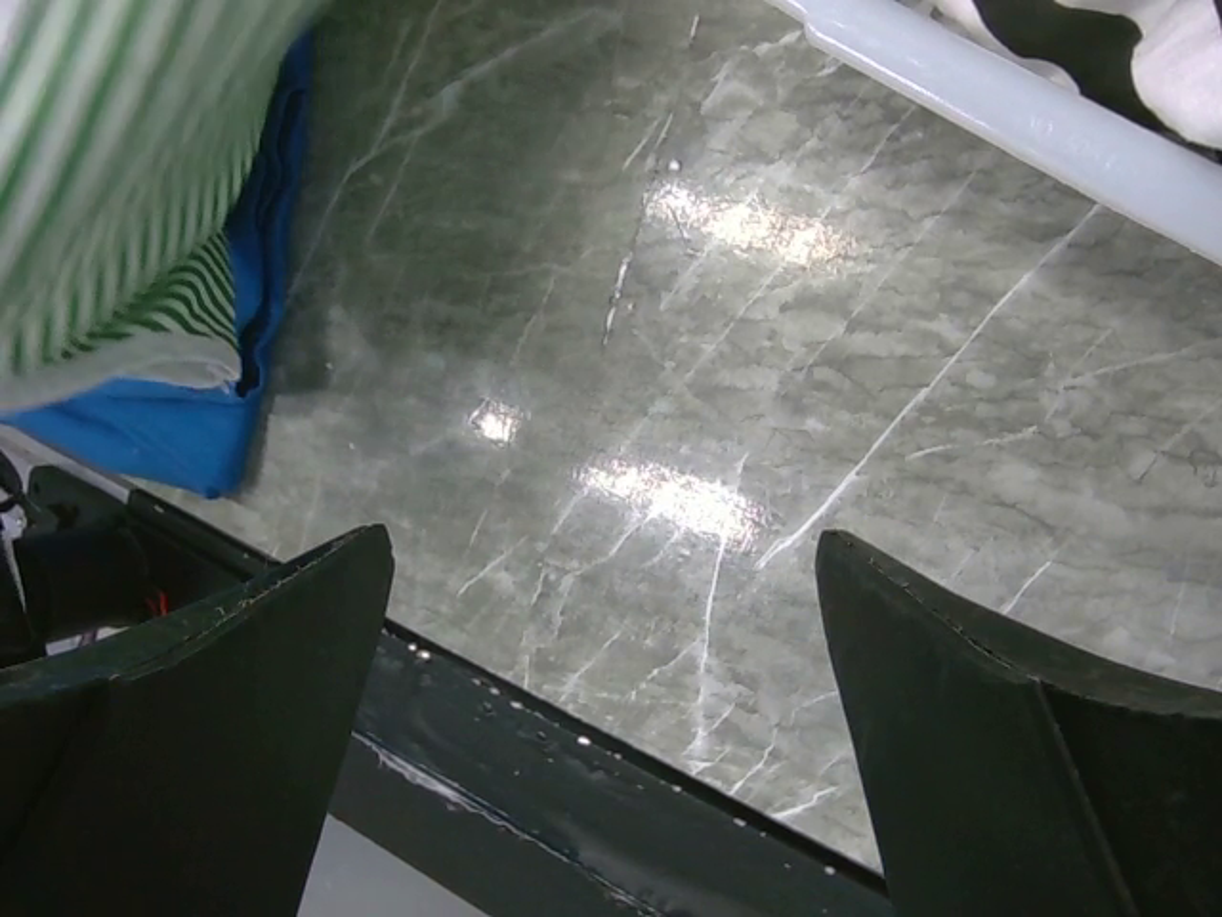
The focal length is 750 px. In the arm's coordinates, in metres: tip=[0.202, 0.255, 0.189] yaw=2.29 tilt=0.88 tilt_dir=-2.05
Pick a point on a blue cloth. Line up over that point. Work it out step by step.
Blue cloth: at (184, 438)
Going straight down, the gripper lands at: (789, 468)
Offset right in the image ≈ -0.331 m
Offset up in the image ≈ 0.007 m
Image right, in the arm's axes = (cos(yaw), sin(yaw)) = (cos(2.29), sin(2.29)) = (-0.659, 0.752)
Image up, in the arm's axes = (-sin(yaw), cos(yaw)) = (-0.752, -0.659)
Move = offset right × image right + offset up × image up = -0.331 × (-0.659, 0.752) + 0.007 × (-0.752, -0.659) = (0.213, -0.254) m
Goal = tip + move = (0.202, 0.255) + (0.213, -0.254) = (0.415, 0.001) m
Distance to move = √(0.213² + (-0.254)²) = 0.331 m
Lined up already (within 0.02 m)? 0.331 ≥ 0.02, so no
